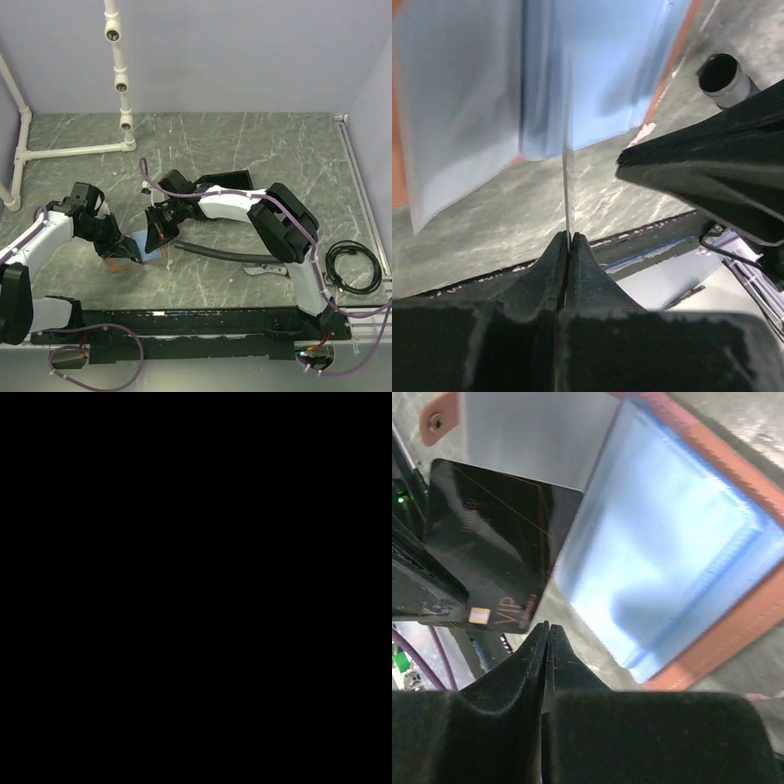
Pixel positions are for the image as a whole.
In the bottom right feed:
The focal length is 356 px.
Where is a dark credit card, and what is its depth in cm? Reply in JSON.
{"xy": [492, 551], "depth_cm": 14.3}
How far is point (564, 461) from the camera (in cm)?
16.4
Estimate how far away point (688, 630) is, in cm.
12.7
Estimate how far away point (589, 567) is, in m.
0.159
